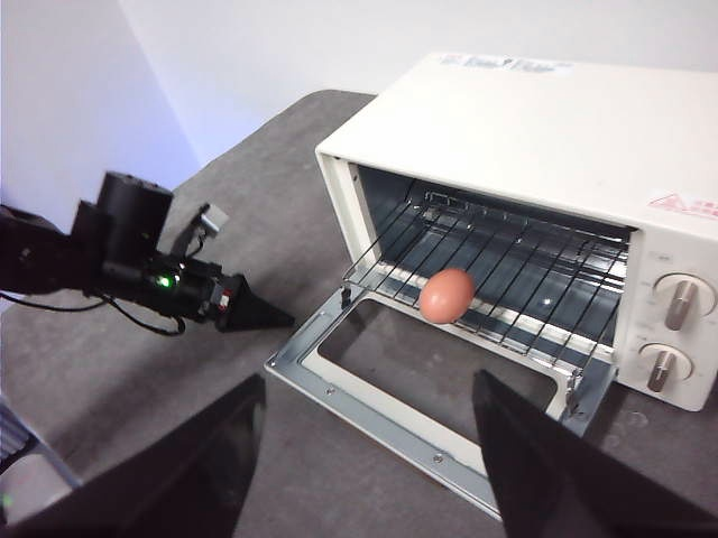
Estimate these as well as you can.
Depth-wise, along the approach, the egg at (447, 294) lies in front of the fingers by 32 cm.
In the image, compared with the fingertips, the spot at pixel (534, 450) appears lower.
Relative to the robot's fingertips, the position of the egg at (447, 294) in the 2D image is higher.
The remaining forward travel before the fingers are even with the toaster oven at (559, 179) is 26 cm.
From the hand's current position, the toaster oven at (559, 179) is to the right.
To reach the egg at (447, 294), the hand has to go right.
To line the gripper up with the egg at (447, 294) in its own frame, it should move 7 cm right and 12 cm down.
